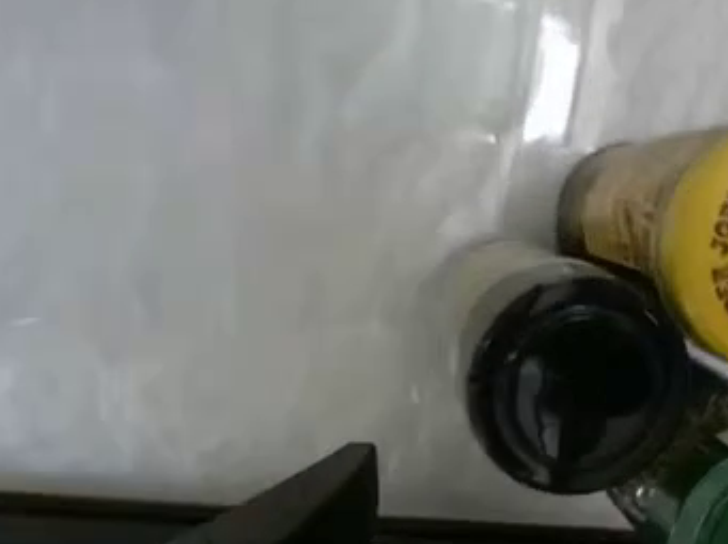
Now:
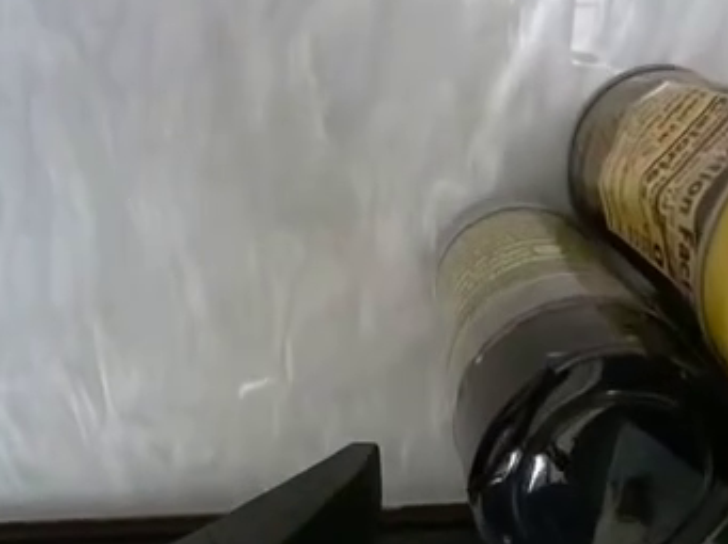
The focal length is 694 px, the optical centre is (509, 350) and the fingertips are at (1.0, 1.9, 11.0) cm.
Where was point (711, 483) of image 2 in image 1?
[663, 390]
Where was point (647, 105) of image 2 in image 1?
[623, 155]
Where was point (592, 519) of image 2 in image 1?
[562, 419]
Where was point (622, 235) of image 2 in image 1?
[599, 253]
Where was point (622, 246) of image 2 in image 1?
[599, 261]
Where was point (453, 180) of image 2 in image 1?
[460, 220]
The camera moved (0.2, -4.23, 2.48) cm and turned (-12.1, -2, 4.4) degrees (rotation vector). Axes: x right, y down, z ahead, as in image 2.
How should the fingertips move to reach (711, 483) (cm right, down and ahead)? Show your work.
In image 1: (663, 390)
Lens distortion: small
Without the rotation = (663, 390) rotated by (12.1, 2, -4.4) degrees = (688, 229)
Parallax in y = 229 - 483 = -254 px
Pixels from centre = 229 - 350 = -121 px
Depth = (focal length * move down - pixels from centre * move ahead) / parallax = (694 * (-4.23) - (-121) * 2.48) / (-254) = (-2935.62 - (-300.08)) / (-254) = -2635.54 / (-254) = 10.4 cm
Right of the camera = (x - centre x) * depth / focal length = (711 - 509) * 10.4 / 694 = 3.0 cm
Down from the camera = (y - centre y) * depth / focal length = (483 - 350) * 10.4 / 694 = 2.0 cm
Offset = (right, down, depth) - fingertips = (3.0, 2.0, 10.4) - (1.0, 1.9, 11.0) = (2.0, 0.1, -0.6) cm
Between the fingers? maybe
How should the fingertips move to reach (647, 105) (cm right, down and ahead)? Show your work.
In image 1: (623, 155)
Lens distortion: small
Without the rotation = (623, 155) rotated by (12.1, 2, -4.4) degrees = (637, -28)
Parallax in y = -28 - 105 = -133 px
Pixels from centre = -28 - 350 = -378 px
Depth = (focal length * move down - pixels from centre * move ahead) / parallax = (694 * (-4.23) - (-378) * 2.48) / (-133) = (-2935.62 - (-937.44)) / (-133) = -1998.18 / (-133) = 15.0 cm
Right of the camera = (x - centre x) * depth / focal length = (647 - 509) * 15.0 / 694 = 3.0 cm
Down from the camera = (y - centre y) * depth / focal length = (105 - 350) * 15.0 / 694 = -5.3 cm
Offset = (right, down, depth) - fingertips = (3.0, -5.3, 15.0) - (1.0, 1.9, 11.0) = (2.0, -7.2, 4.0) cm
Between the fingers? no
